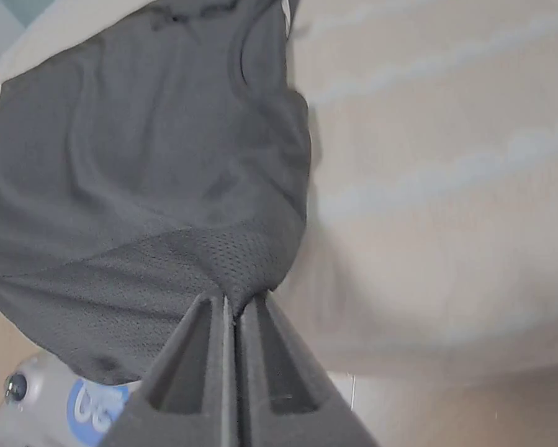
The picture puts pixel (287, 32) at a depth of 229 mm.
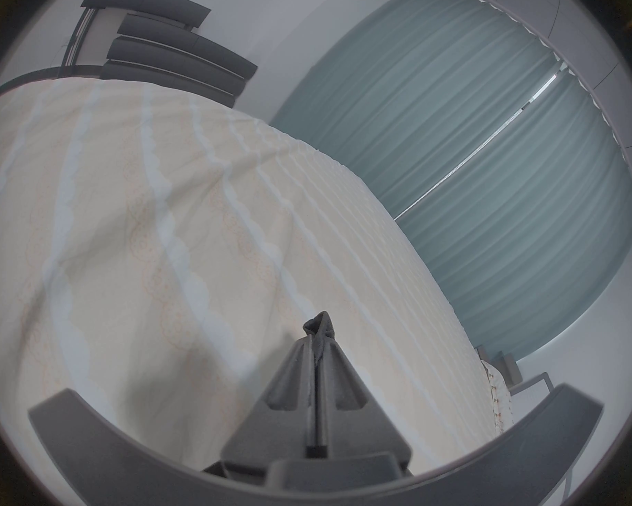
The picture puts pixel (392, 170) at a depth of 1227 mm.
